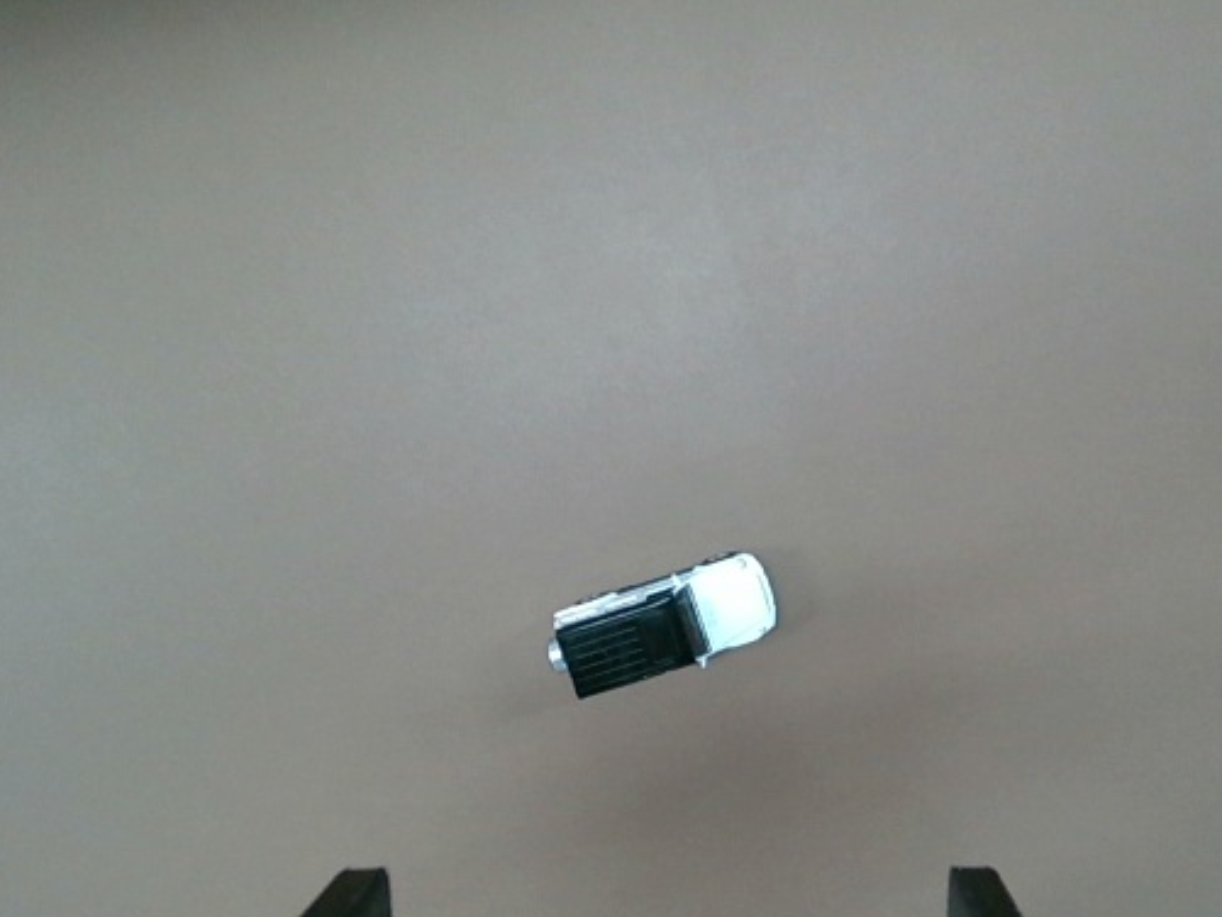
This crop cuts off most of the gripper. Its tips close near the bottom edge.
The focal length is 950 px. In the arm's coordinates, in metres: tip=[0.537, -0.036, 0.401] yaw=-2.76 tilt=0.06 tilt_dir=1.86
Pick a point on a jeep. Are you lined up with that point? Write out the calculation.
Jeep: pixel (662, 627)
Spot straight below the gripper: (719, 536)
Gap right in the image ≈ -0.031 m
Gap up in the image ≈ -0.042 m
Image right, in the arm's axes = (cos(yaw), sin(yaw)) = (cos(-2.76), sin(-2.76)) = (-0.928, -0.372)
Image up, in the arm's axes = (-sin(yaw), cos(yaw)) = (0.372, -0.928)
Move = gap right * image right + gap up * image up = -0.031 * (-0.928, -0.372) + (-0.042) * (0.372, -0.928) = (0.013, 0.051) m
Target = tip + move = (0.537, -0.036) + (0.013, 0.051) = (0.550, 0.015) m
Distance to move = sqrt(0.013^2 + 0.051^2) = 0.053 m
Lined up (within 0.02 m)? 0.053 >= 0.02, so no
